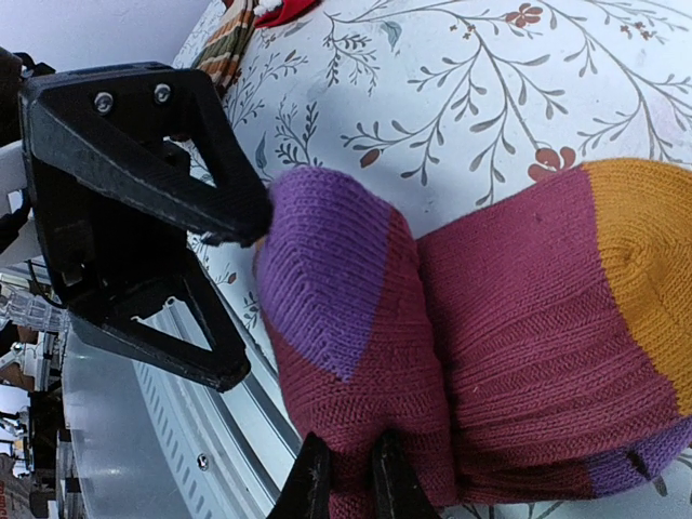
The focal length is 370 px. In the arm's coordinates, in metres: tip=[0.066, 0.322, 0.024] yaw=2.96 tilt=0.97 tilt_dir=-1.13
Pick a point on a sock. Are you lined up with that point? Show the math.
Sock: at (349, 329)
Where the gripper would land, going straight down: (352, 445)
Error right in the image ≈ 0.012 m
Error up in the image ≈ 0.032 m
Image right, in the arm's axes = (cos(yaw), sin(yaw)) = (cos(2.96), sin(2.96)) = (-0.984, 0.181)
Image up, in the arm's axes = (-sin(yaw), cos(yaw)) = (-0.181, -0.984)
Move = error right · image right + error up · image up = 0.012 · (-0.984, 0.181) + 0.032 · (-0.181, -0.984) = (-0.018, -0.029) m
Target = tip + move = (0.066, 0.322) + (-0.018, -0.029) = (0.048, 0.293) m
Distance to move = √((-0.018)² + (-0.029)²) = 0.034 m
Lined up (within 0.02 m)? 0.034 ≥ 0.02, so no
